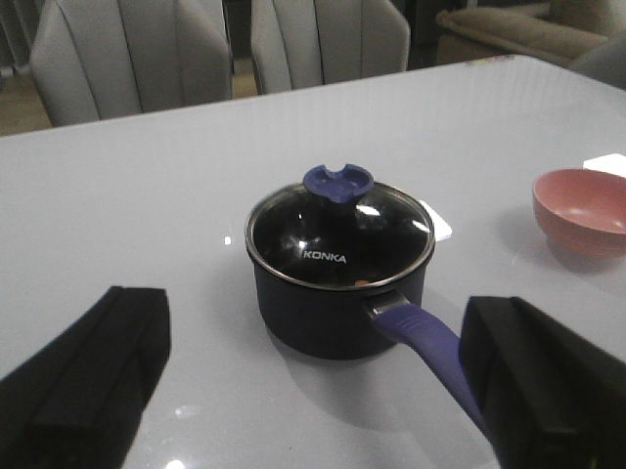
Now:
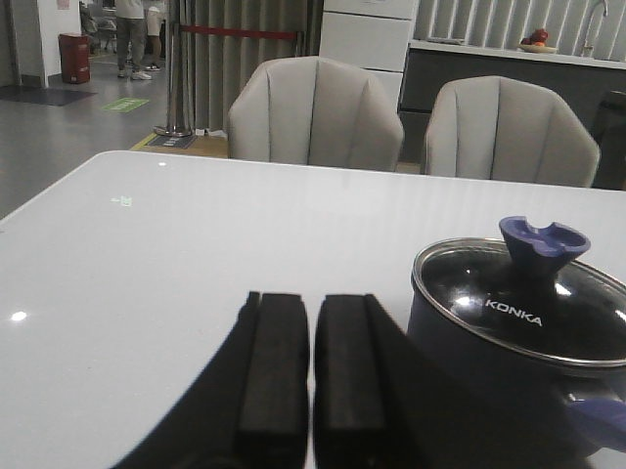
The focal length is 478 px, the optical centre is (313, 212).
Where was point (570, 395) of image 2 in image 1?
[374, 310]
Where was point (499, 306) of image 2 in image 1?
[313, 254]
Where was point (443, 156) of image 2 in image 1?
[273, 61]
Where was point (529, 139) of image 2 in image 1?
[348, 26]
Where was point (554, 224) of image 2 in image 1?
[347, 165]
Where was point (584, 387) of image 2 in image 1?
[383, 300]
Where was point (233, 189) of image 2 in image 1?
[60, 167]
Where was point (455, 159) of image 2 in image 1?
[285, 61]
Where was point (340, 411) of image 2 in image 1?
on the gripper
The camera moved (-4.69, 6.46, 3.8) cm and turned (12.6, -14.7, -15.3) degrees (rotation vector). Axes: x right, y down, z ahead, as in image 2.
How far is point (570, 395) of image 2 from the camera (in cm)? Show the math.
Same point in image 1: (374, 310)
Lens distortion: small
Without the rotation = (374, 310) rotated by (-12.6, 14.7, 15.3) degrees = (467, 469)
Parallax in x = 467 - 570 = -103 px
Pixels from centre = 467 - 313 = 154 px
Depth = (focal length * move right - pixels from centre * move ahead) / parallax = (478 * (-4.69) - 154 * 3.8) / (-103) = (-2241.82 - 585.2) / (-103) = -2827.02 / (-103) = 27.4 cm
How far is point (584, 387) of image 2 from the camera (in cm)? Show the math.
Same point in image 1: (383, 300)
Lens distortion: small
Without the rotation = (383, 300) rotated by (-12.6, 14.7, 15.3) degrees = (480, 461)
Parallax in x = 480 - 584 = -104 px
Pixels from centre = 480 - 313 = 167 px
Depth = (focal length * move right - pixels from centre * move ahead) / parallax = (478 * (-4.69) - 167 * 3.8) / (-104) = (-2241.82 - 634.6) / (-104) = -2876.42 / (-104) = 27.7 cm
